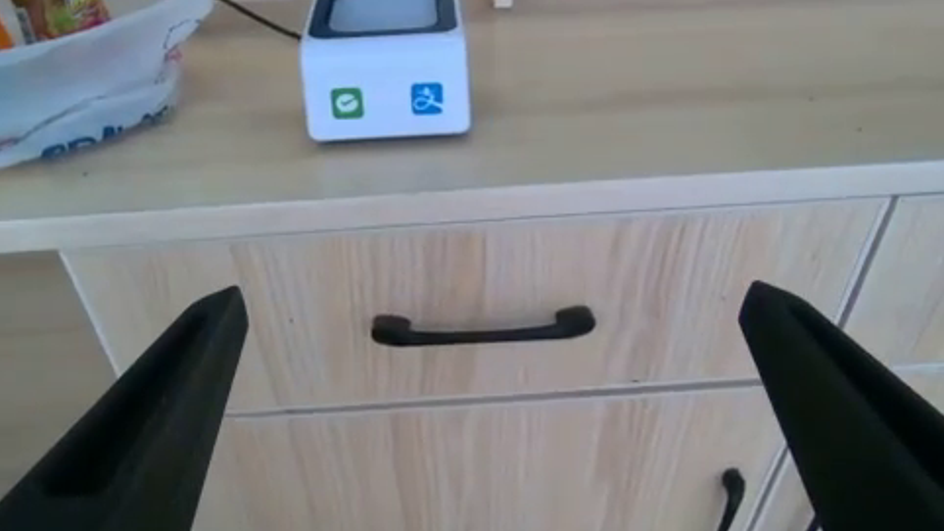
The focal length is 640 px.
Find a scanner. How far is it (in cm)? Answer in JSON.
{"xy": [386, 61], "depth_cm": 35.4}
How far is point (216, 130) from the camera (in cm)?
40.7
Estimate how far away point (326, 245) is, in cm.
34.5
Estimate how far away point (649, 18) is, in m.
0.57
